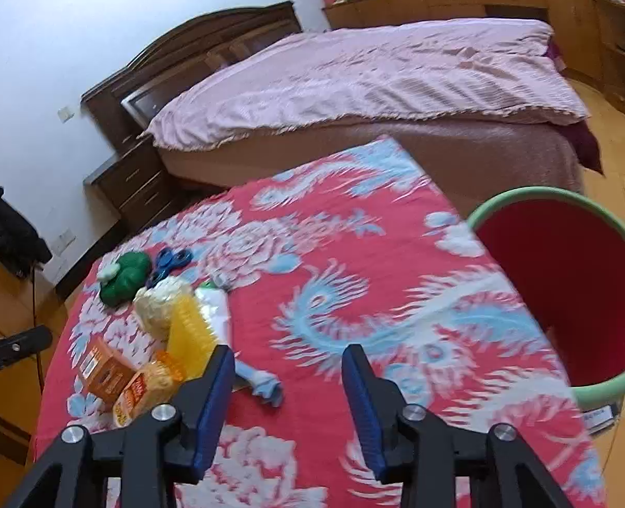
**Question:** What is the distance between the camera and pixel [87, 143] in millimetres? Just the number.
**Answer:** 1566

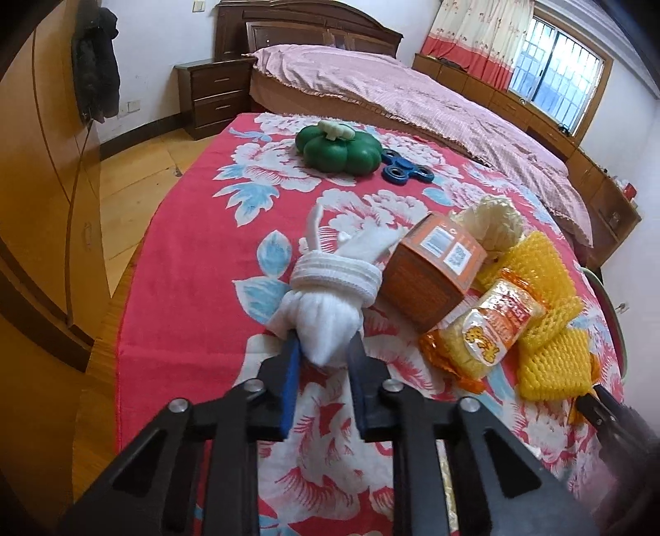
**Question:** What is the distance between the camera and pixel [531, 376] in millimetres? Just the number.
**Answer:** 123

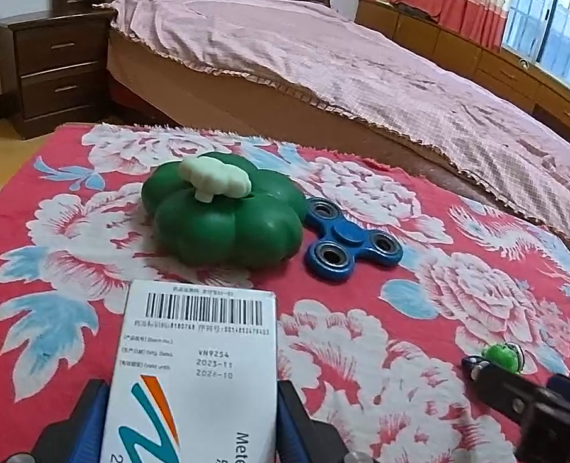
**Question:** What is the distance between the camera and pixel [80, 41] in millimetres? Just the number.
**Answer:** 1258

